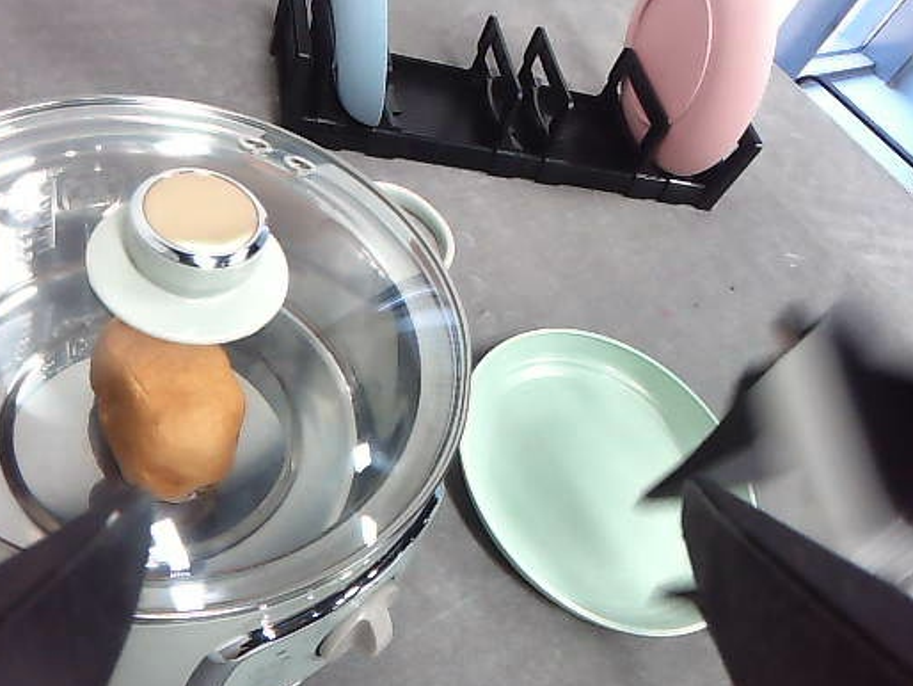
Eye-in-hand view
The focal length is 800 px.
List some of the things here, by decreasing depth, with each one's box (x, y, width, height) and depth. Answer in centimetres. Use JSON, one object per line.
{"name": "light green plate", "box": [460, 331, 256, 305], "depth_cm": 53.2}
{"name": "brown food item", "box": [91, 320, 154, 179], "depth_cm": 33.2}

